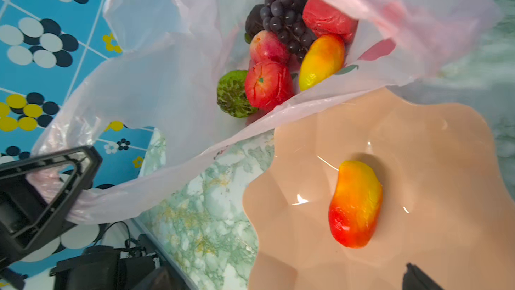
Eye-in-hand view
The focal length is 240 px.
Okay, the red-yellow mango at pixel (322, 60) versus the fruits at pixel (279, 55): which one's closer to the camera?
the red-yellow mango
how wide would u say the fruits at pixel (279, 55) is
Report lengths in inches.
2.0 in
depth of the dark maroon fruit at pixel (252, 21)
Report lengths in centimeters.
38.5 cm
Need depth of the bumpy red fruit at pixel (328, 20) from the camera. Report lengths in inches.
11.7 in
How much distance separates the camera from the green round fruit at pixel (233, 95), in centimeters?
36.0 cm
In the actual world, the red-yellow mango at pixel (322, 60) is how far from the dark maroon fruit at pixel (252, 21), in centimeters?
16.4 cm
